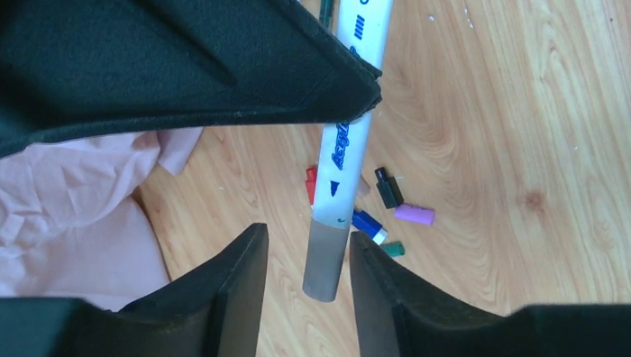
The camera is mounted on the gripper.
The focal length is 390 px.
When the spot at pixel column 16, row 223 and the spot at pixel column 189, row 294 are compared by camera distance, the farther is the spot at pixel column 16, row 223.
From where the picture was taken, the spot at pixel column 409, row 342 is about 2 inches away.
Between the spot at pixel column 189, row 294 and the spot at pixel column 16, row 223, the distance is 13 inches.
